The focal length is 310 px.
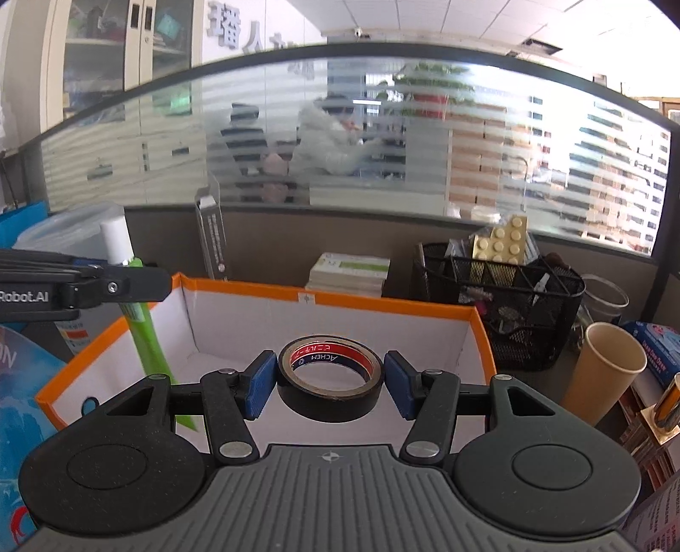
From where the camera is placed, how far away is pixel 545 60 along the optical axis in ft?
9.979

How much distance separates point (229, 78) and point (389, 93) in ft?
0.718

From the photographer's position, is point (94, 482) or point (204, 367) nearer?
point (94, 482)

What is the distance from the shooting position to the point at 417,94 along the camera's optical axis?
1.038 ft

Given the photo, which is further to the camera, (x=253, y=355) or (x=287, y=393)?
(x=253, y=355)

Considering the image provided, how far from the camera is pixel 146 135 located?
0.429 m

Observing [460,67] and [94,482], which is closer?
[94,482]

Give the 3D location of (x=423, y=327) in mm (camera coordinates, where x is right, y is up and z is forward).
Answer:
(81, -38, 257)

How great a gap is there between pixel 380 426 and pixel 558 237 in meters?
0.326

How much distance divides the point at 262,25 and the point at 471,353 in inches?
125.80

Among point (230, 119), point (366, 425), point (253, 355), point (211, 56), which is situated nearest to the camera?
point (366, 425)

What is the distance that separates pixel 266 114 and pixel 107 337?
0.327m

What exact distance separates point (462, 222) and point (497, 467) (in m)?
0.367

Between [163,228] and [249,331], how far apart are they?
0.310m

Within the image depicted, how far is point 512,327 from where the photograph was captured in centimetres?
30.5

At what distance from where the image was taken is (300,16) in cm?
286.9

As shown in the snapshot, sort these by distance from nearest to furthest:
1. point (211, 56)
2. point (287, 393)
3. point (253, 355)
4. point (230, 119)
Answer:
point (287, 393)
point (253, 355)
point (230, 119)
point (211, 56)

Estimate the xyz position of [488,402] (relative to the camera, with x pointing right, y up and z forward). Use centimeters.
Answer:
(4.6, -3.5, 7.8)

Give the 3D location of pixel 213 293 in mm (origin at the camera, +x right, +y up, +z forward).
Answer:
(-111, -11, 295)

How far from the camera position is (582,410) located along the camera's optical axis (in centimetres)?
21.3

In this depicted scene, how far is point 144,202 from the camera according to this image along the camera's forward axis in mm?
490

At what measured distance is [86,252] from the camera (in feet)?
0.892

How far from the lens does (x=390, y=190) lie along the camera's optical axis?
380 mm
